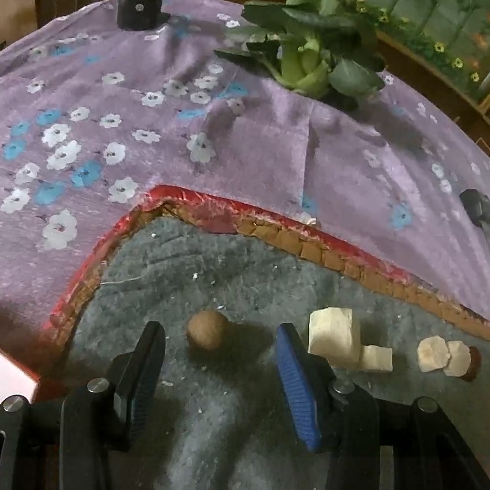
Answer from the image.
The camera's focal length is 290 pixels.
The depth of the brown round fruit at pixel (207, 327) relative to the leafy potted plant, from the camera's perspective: closer.
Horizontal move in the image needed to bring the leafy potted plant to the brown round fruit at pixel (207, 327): left.
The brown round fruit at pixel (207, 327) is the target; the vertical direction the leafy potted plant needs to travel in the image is down.
